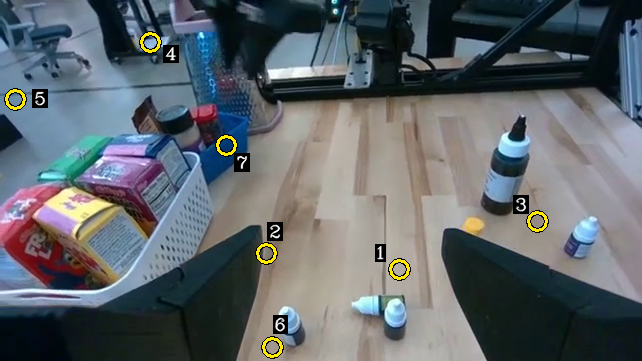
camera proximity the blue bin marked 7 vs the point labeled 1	the point labeled 1
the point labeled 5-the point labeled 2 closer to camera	the point labeled 2
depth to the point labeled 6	29.3 cm
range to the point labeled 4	382.4 cm
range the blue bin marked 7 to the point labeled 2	19.8 cm
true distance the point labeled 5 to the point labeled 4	145.9 cm
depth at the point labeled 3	36.3 cm
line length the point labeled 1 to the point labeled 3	16.9 cm
